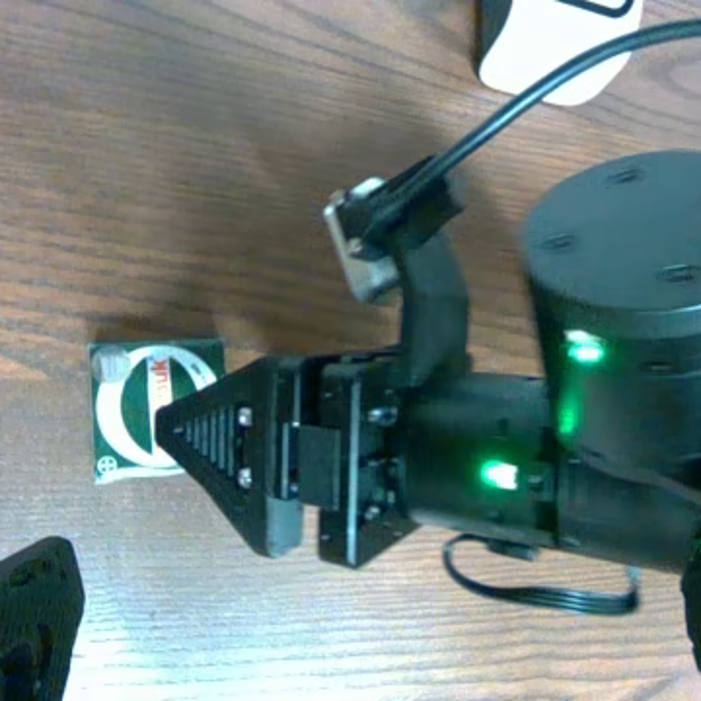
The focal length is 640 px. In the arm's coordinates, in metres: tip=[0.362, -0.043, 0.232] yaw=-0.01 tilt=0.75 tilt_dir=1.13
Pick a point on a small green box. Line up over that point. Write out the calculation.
Small green box: pixel (145, 372)
Going straight down, the gripper lands at: (238, 525)
Offset right in the image ≈ -0.032 m
Offset up in the image ≈ 0.063 m
Image right, in the arm's axes = (cos(yaw), sin(yaw)) = (cos(-0.01), sin(-0.01)) = (1.000, -0.010)
Image up, in the arm's axes = (-sin(yaw), cos(yaw)) = (0.010, 1.000)
Move = offset right · image right + offset up · image up = -0.032 · (1.000, -0.010) + 0.063 · (0.010, 1.000) = (-0.031, 0.063) m
Goal = tip + move = (0.362, -0.043) + (-0.031, 0.063) = (0.331, 0.020) m
Distance to move = √((-0.031)² + 0.063²) = 0.070 m
Lined up to begin with (within 0.02 m)? 0.070 ≥ 0.02, so no
